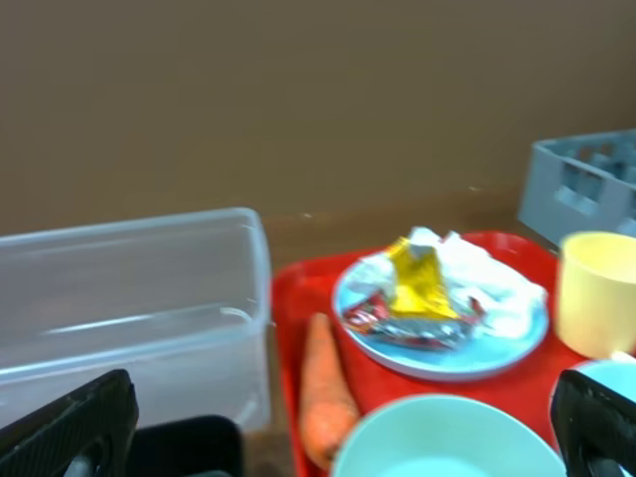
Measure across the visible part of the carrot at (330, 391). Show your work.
Real size ≈ 3.2 cm
Edge pixels: (301, 391), (349, 391)
Apparent size = 349 − 301 = 48 px
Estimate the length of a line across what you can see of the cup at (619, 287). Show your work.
Real size ≈ 9.4 cm
Edge pixels: (615, 353), (623, 235)
Apparent size = √((623 − 615)² + (353 − 235)²) = 118 px
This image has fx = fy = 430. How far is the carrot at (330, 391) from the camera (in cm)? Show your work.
Distance from the camera = focal length × real size / apparent size = 430 × 3.2 / 48 = 28.7 cm
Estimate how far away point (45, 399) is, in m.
0.24
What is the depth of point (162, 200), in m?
0.56
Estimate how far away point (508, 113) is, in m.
0.63
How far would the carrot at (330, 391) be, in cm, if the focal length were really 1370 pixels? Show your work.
Distance from the camera = focal length × real size / apparent size = 1370 × 3.2 / 48 = 91.3 cm
